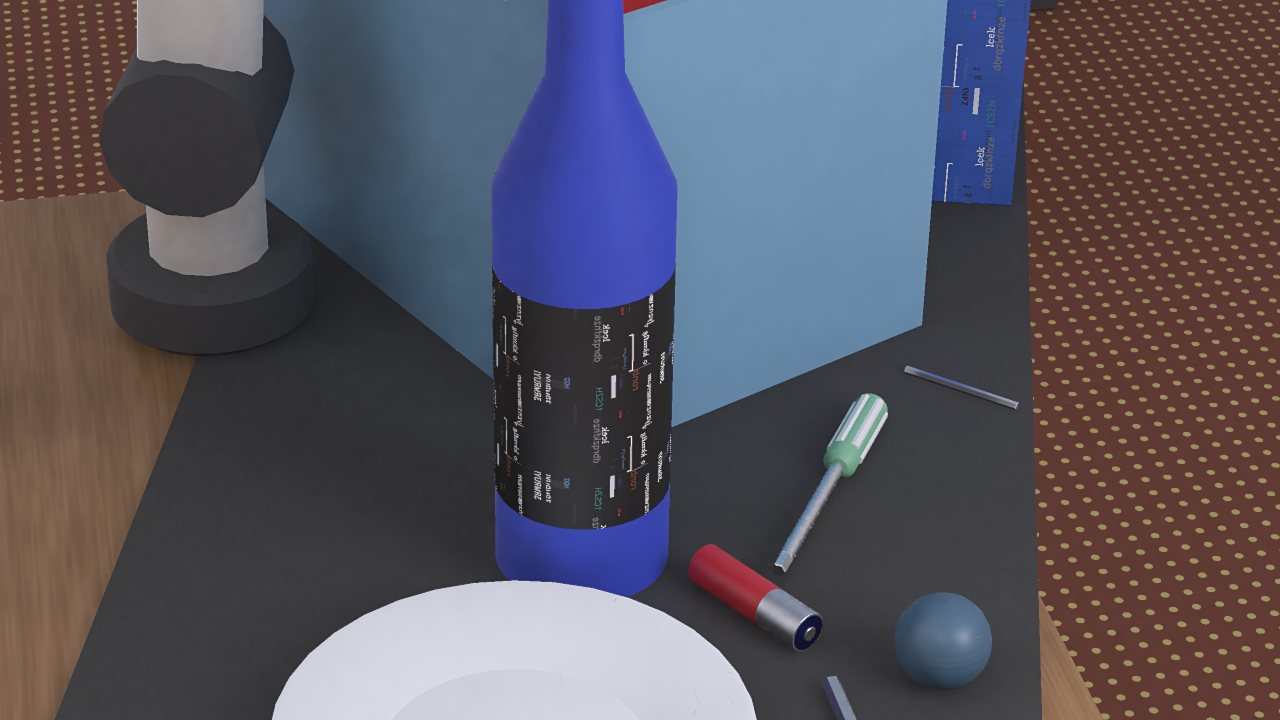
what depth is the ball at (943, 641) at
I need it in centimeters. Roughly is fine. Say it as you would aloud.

one hundred twenty-five centimetres

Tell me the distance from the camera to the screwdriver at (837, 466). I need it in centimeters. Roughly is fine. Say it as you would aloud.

one hundred thirty-nine centimetres

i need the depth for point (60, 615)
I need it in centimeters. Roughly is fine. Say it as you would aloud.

one hundred thirty-one centimetres

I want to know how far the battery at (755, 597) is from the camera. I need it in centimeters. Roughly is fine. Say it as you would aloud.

one hundred thirty centimetres

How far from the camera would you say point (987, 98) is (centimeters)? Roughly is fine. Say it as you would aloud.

one hundred fifty-seven centimetres

